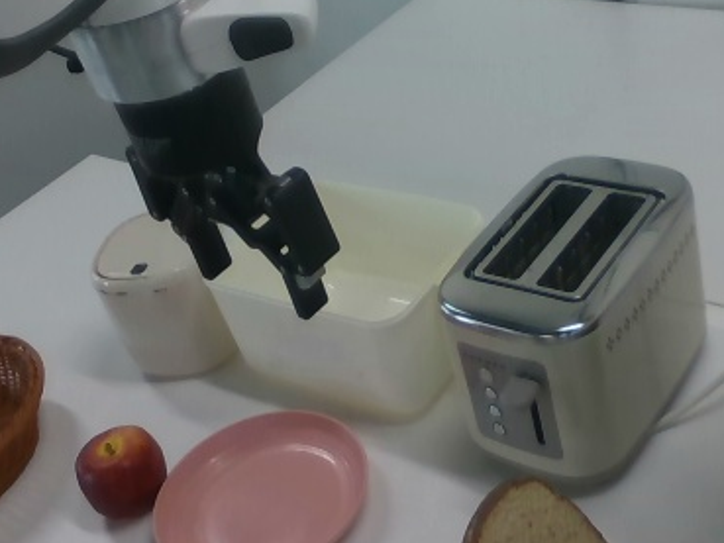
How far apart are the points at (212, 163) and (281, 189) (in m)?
0.04
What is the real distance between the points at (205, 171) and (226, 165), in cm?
1.2
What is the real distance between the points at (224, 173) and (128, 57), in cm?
9.4
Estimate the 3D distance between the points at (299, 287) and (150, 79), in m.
0.16
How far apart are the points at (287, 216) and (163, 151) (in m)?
0.08
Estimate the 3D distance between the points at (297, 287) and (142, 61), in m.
0.17
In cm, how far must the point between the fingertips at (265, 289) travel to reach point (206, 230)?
5.5
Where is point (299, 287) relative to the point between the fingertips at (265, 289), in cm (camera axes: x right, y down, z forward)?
2.5, -0.4, -5.0
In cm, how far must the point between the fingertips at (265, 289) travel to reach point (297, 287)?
5.7
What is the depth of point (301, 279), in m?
0.70
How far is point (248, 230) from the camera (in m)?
0.69
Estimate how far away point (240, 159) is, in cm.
66.7
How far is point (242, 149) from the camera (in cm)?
66.6
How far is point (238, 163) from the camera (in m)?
0.67
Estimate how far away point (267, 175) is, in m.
0.68
